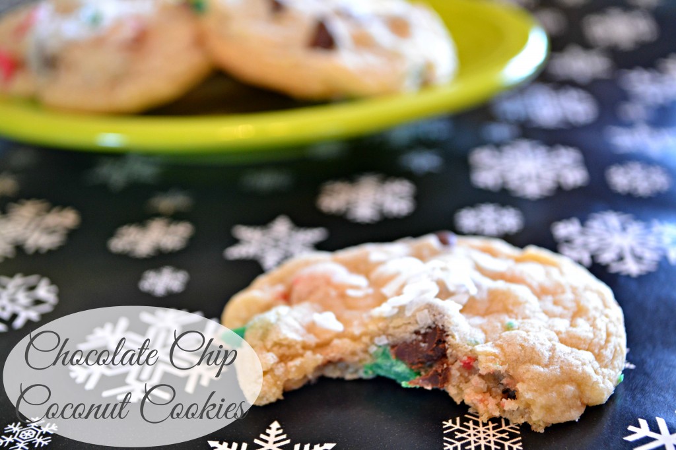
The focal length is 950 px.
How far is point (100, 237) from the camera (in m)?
0.222
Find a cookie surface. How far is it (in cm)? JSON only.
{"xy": [441, 324], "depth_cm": 17.0}
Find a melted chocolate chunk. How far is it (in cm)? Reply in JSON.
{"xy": [422, 349], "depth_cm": 17.1}
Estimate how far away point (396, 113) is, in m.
0.231
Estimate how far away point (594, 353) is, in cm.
16.8
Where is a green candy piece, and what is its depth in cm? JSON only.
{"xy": [389, 367], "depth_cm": 17.4}
